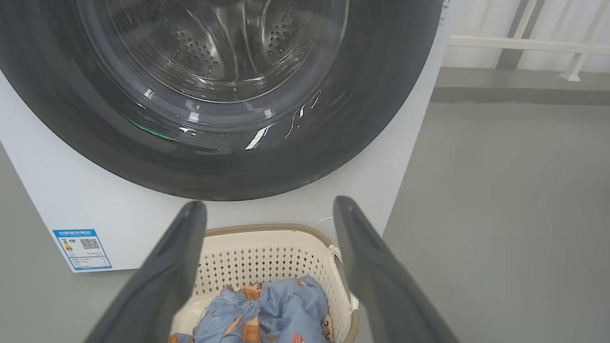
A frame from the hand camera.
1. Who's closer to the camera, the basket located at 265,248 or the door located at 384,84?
the door
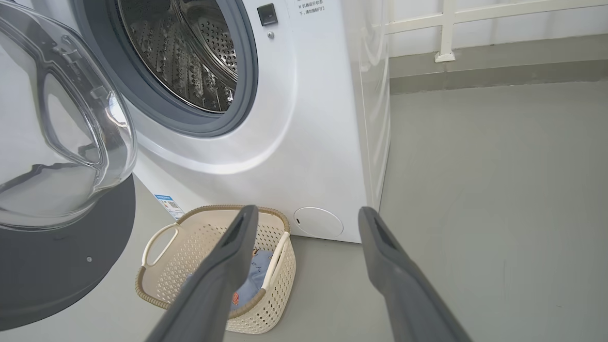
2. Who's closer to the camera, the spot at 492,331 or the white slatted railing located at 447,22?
the spot at 492,331
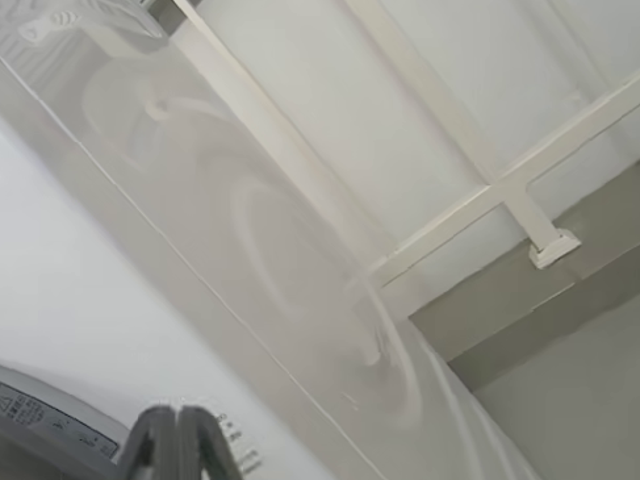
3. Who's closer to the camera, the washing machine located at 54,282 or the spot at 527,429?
the washing machine located at 54,282
